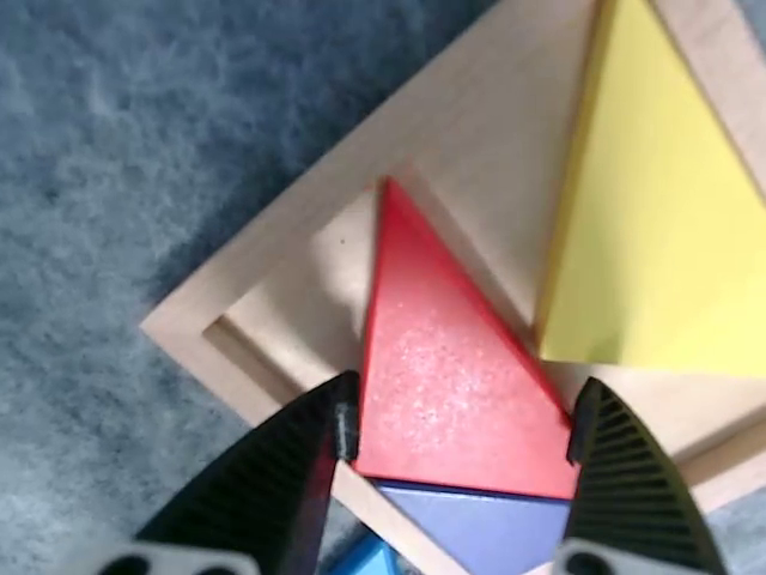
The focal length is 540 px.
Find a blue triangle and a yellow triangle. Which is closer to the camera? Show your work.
Blue triangle: pixel (496, 533), depth ~ 13.8 cm
Yellow triangle: pixel (655, 284), depth ~ 10.7 cm
Comparison: 10.7 < 13.8
Closer: yellow triangle
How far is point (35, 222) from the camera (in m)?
0.113
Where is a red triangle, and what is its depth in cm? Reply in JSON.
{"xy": [461, 412], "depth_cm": 12.3}
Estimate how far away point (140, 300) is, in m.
0.121
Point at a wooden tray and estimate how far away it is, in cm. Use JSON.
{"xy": [265, 322], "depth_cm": 11.9}
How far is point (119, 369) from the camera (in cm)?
12.9
